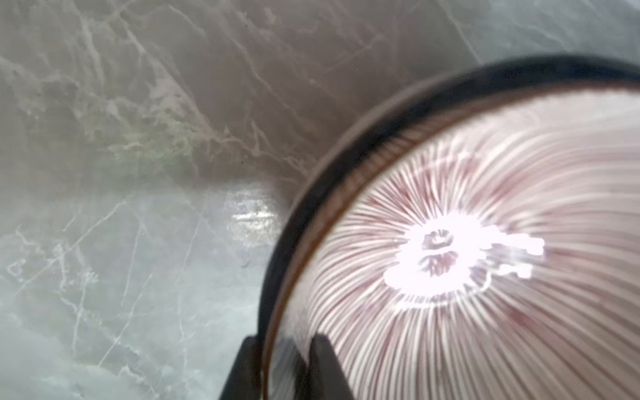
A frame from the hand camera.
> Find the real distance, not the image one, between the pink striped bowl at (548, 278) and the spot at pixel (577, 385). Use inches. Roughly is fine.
1
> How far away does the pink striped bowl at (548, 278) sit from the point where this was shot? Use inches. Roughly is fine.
5
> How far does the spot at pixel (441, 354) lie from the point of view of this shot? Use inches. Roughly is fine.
5
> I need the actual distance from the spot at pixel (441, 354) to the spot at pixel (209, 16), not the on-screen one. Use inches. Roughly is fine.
5
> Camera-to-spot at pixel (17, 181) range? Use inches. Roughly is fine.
5
